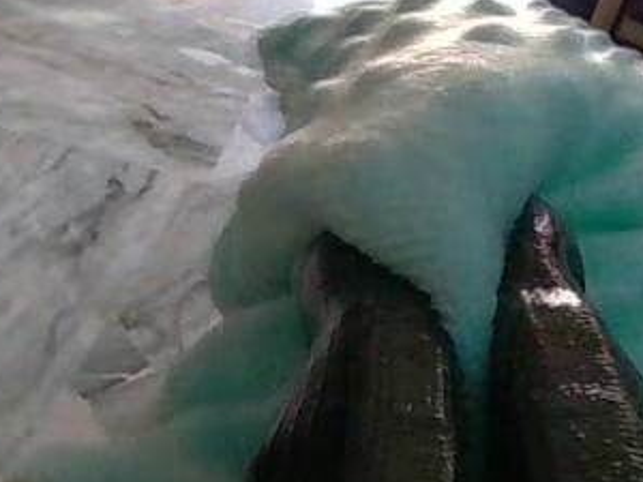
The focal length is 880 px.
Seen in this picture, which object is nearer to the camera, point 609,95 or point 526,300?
point 526,300

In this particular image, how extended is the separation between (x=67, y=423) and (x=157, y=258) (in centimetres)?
31.8

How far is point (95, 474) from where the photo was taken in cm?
9.5

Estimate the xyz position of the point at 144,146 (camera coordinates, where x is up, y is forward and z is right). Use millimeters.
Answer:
(166, 1539, -305)

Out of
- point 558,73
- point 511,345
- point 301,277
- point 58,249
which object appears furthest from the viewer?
point 58,249

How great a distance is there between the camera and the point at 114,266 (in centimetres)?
130.3

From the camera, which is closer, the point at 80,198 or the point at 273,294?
the point at 273,294

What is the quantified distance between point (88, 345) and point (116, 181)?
0.365 metres

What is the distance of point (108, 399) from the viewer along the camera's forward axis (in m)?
1.124

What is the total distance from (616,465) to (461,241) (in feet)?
0.090

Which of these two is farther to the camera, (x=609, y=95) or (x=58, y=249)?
(x=58, y=249)

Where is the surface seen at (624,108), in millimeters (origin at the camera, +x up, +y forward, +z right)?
(21, 132, 47)

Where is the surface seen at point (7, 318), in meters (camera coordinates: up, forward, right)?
(-0.100, 1.195, -0.413)

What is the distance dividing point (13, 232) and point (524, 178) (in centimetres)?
131.2

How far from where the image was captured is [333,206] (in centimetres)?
8.8

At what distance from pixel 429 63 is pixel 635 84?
5.1 cm

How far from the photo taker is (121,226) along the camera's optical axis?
54.15 inches

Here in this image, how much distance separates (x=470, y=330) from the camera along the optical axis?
0.077m

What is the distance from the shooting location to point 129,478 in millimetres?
93

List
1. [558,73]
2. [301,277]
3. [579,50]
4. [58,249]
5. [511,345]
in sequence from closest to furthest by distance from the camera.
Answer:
[511,345] → [301,277] → [558,73] → [579,50] → [58,249]

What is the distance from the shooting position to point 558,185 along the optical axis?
0.376ft

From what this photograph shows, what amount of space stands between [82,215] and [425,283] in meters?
1.353

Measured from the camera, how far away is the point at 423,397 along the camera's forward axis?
67 mm
